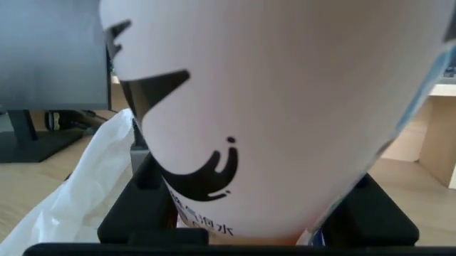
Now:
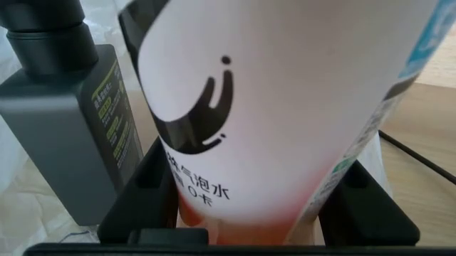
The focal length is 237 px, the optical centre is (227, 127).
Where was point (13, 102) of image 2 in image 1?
[134, 152]
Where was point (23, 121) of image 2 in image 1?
[135, 158]
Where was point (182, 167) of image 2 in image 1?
moved
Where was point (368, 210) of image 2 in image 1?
on the gripper
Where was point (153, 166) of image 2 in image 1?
on the gripper
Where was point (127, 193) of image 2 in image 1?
on the gripper
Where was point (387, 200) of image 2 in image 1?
on the gripper
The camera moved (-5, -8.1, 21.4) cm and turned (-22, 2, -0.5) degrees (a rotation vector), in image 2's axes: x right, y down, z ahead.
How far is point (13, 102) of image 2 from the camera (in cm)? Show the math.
Match in image 1: (134, 152)
Lens distortion: small
With the camera's turn undone = (134, 152) rotated by (22, -2, 0.5) degrees = (121, 58)
Shift in x = 121 - 13 = 108 px
Pixels from centre = 121 - 227 = -106 px
Depth = (focal length × move right - pixels from centre × move ahead) / shift = (237 × (-5) - (-106) × 21.4) / 108 = (-1185 - (-2268.4)) / 108 = 1083.4 / 108 = 10.0 cm
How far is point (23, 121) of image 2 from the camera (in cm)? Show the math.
Match in image 1: (135, 158)
Lens distortion: small
With the camera's turn undone = (135, 158) rotated by (22, -2, 0.5) degrees = (123, 64)
Shift in x = 123 - 23 = 100 px
Pixels from centre = 123 - 227 = -104 px
Depth = (focal length × move right - pixels from centre × move ahead) / shift = (237 × (-5) - (-104) × 21.4) / 100 = (-1185 - (-2225.6)) / 100 = 1040.6 / 100 = 10.4 cm
